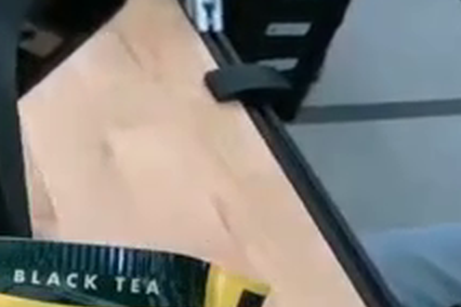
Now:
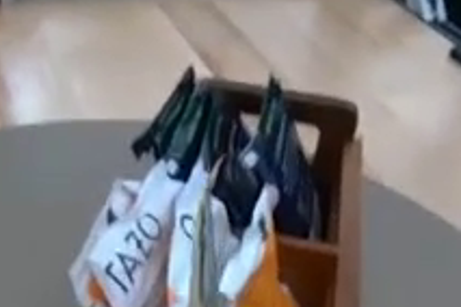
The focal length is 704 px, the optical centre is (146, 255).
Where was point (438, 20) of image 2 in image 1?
[211, 29]
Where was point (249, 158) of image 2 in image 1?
out of view
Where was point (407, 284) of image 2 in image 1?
out of view
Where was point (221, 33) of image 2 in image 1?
out of view
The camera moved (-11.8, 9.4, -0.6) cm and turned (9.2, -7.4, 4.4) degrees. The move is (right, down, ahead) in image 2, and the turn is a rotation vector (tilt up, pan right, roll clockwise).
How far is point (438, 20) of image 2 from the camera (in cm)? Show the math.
Match in image 1: (211, 29)
Lens distortion: small
Corrected for the turn = (211, 29) rotated by (-9.2, 7.4, -4.4) degrees = (287, 138)
Disparity in x = 287 - 438 = -151 px
Pixels from centre = 287 - 146 = 141 px
Depth = (focal length * move right - pixels from centre * move ahead) / disparity = (704 * (-11.8) - 141 * (-0.6)) / (-151) = (-8307.2 - (-84.6)) / (-151) = -8222.6 / (-151) = 54.5 cm
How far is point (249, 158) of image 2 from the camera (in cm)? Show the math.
Match in image 1: out of view, so can't triangulate
Estimated depth: about 24.7 cm
